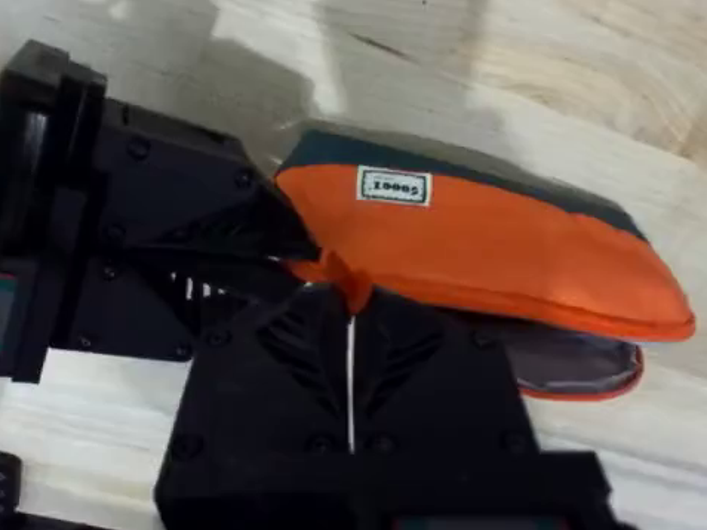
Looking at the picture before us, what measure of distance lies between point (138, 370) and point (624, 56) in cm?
36.3

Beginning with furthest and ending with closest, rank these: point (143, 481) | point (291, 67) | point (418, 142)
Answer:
point (143, 481)
point (418, 142)
point (291, 67)

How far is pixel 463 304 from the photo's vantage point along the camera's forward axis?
0.791 feet

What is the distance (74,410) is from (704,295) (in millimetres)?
451

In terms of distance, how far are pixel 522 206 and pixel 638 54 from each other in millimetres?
103

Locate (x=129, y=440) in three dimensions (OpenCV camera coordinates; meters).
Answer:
(-0.174, 0.136, 0.420)

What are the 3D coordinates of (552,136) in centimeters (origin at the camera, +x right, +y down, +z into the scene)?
(11.1, -7.2, 30.5)

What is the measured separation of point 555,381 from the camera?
0.295 meters

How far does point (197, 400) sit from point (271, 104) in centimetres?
20.9

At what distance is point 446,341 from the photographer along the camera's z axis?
0.469ft

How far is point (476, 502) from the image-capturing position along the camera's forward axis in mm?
96

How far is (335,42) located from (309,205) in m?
0.088

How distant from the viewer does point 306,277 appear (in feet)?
0.791

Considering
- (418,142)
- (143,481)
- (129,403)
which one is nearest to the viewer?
(418,142)

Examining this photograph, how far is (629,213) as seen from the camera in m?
0.330

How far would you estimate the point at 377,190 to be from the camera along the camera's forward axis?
0.268 metres

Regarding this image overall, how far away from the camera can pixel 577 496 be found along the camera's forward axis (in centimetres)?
9.7

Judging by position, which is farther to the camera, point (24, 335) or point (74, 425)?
point (74, 425)

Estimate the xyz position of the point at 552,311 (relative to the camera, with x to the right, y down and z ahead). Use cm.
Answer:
(8.9, 2.1, 24.4)

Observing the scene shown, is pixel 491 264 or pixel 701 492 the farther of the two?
pixel 701 492

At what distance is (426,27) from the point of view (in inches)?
10.83

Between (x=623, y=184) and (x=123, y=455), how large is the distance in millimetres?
408
